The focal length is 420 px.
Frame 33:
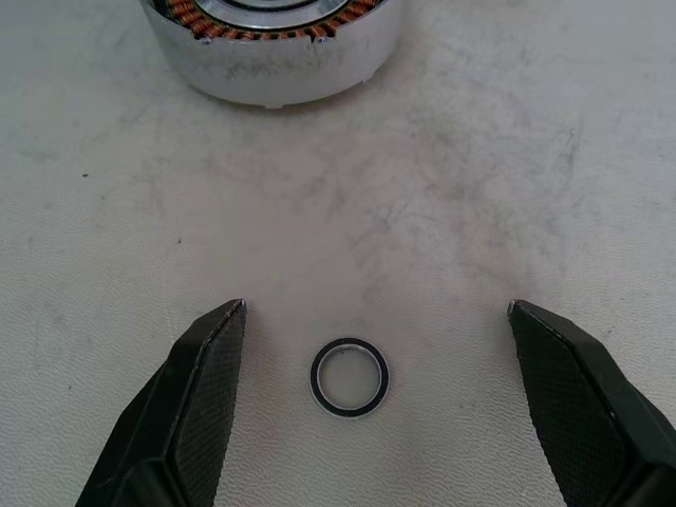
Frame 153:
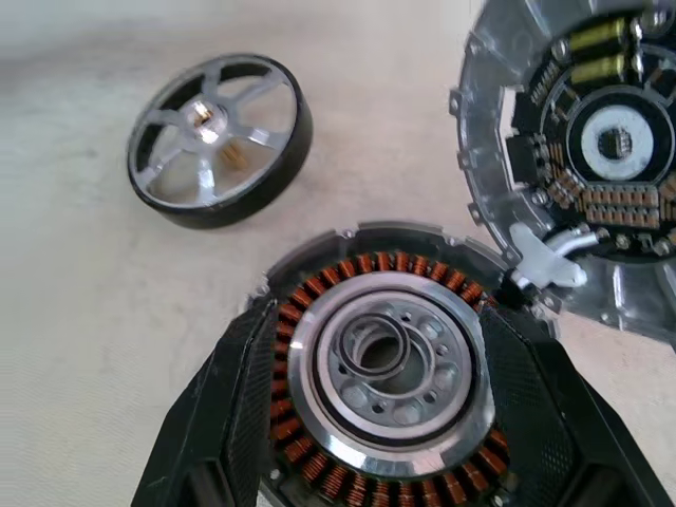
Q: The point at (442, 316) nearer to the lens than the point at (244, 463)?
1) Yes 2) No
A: 2
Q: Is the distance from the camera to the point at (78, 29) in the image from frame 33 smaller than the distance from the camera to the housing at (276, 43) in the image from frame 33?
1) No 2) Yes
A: 1
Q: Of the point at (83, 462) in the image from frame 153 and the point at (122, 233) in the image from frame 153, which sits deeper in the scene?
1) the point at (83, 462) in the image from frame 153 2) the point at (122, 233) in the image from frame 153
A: 2
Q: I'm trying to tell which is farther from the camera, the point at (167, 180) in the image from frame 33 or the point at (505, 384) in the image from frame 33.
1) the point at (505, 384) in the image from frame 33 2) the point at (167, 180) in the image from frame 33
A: 2
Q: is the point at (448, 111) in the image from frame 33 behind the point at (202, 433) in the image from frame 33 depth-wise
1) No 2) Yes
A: 2
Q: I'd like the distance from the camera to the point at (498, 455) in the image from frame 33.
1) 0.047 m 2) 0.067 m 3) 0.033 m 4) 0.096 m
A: 4
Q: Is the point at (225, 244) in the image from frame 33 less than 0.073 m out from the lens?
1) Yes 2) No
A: 2
